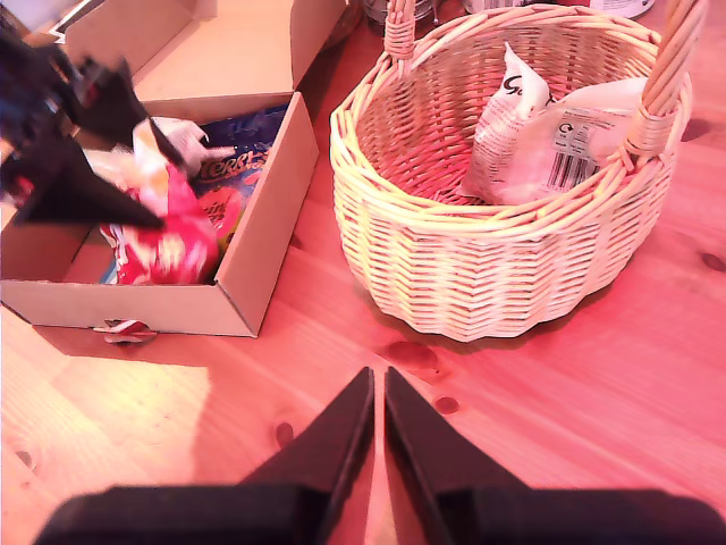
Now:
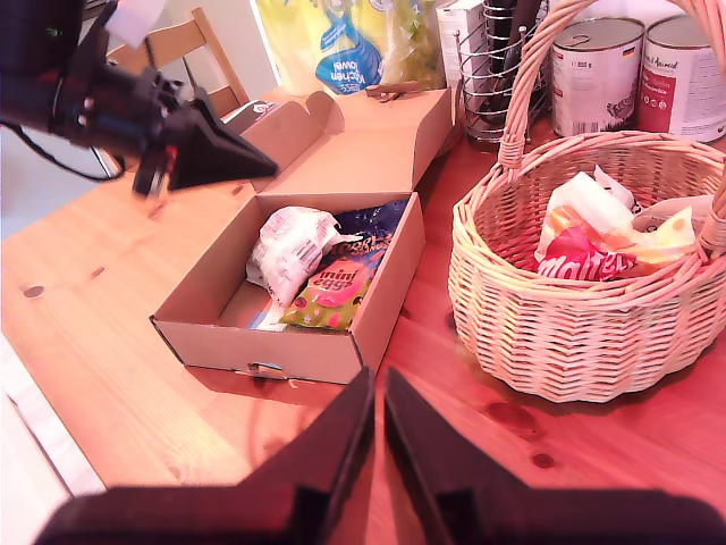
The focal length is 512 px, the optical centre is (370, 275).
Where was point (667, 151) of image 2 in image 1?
[583, 29]
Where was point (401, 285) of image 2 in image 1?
[288, 210]
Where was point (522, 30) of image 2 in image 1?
out of view
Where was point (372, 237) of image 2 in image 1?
[249, 153]
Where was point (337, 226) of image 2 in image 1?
[204, 139]
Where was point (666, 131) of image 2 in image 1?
[584, 4]
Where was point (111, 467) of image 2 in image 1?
out of view
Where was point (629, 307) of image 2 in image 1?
[541, 235]
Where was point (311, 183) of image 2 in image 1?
[172, 85]
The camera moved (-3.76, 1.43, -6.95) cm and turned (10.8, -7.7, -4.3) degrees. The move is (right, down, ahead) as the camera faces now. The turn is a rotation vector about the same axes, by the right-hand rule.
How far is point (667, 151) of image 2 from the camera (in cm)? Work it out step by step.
Match in image 1: (583, 29)
Lens distortion: small
Without the rotation = (583, 29) rotated by (-10.8, 7.7, 4.3) degrees = (666, 146)
Shift in y = 146 − 151 = -5 px, too small to triangulate
Estimated depth ≈ 40.0 cm
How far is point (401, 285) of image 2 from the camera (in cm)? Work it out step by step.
Match in image 1: (288, 210)
Lens distortion: small
Without the rotation = (288, 210) rotated by (-10.8, 7.7, 4.3) degrees = (359, 304)
Shift in x = 359 − 401 = -42 px
Pixels from centre = 359 − 370 = -11 px
Depth = (focal length × move right − pixels from centre × move ahead) / shift = (512 × (-3.76) − (-11) × (-6.95)) / (-42) = (-1925.12 − 76.45) / (-42) = -2001.57 / (-42) = 47.7 cm
